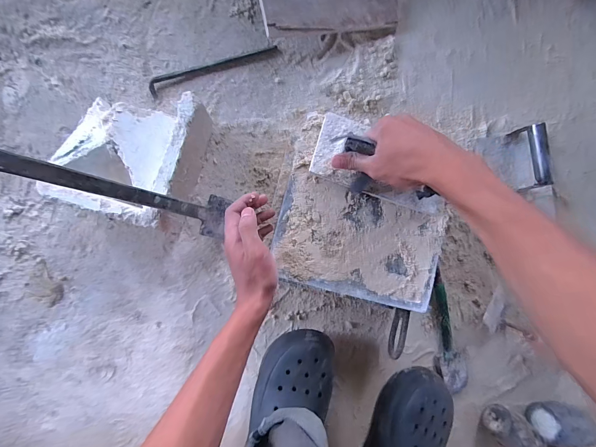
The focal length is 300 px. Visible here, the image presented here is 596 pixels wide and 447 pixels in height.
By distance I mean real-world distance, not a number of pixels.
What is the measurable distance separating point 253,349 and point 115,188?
330 mm

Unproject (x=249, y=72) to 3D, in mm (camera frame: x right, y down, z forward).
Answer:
(-86, -268, 524)

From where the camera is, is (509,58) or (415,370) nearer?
(415,370)

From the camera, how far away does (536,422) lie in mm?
550

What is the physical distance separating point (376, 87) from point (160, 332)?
0.570 meters

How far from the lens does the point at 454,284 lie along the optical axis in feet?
1.805

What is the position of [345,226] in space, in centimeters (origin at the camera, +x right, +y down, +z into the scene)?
(6.5, 0.4, 39.9)

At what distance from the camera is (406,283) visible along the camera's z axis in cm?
40.3

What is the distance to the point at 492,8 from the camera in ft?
1.870

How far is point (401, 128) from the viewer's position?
312mm

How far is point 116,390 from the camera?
0.476 metres

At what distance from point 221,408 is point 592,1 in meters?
0.969

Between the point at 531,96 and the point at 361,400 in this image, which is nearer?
the point at 361,400

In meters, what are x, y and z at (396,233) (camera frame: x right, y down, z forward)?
(0.135, 0.014, 0.404)

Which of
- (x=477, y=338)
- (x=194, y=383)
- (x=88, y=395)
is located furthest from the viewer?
(x=477, y=338)

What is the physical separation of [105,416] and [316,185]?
1.618ft

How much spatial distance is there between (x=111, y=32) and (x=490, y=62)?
69.3 cm

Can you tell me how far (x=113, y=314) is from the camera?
47.8 centimetres

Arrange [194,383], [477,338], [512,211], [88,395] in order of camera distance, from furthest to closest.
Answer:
[477,338] → [88,395] → [194,383] → [512,211]

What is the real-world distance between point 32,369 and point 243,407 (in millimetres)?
343

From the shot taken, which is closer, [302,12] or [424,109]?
[302,12]

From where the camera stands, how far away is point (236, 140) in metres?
0.518

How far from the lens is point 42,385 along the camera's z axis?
46.8cm
